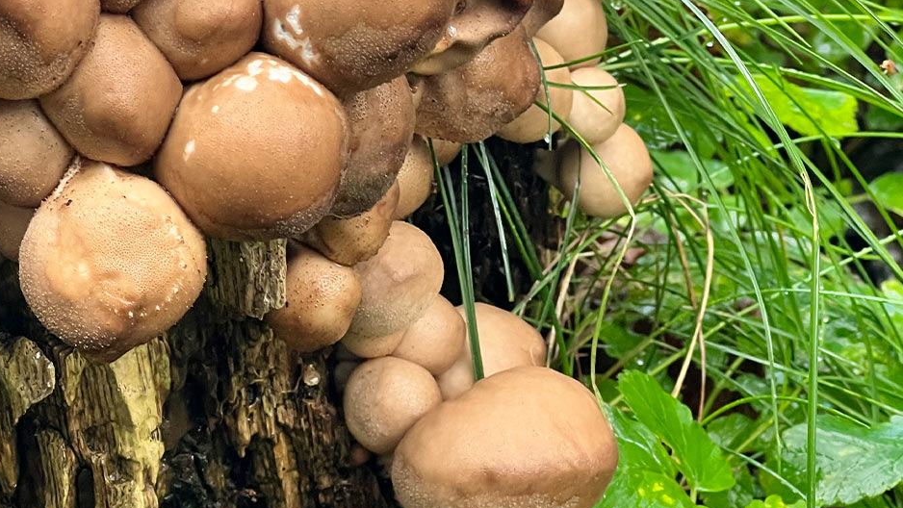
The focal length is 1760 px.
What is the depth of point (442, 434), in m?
0.365
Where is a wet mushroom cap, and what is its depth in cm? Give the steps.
Pixel: (111, 260)
Opposite edges: (42, 203), (179, 317)
Apparent size = √((179 − 42)² + (317 − 203)²) = 178 px
True size ≈ 3.0 cm
Distance from the camera = focal length × true size ÷ apparent size = 1760 × 3.0 ÷ 178 = 29.7 cm
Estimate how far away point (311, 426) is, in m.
0.383
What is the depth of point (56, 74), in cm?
29.5
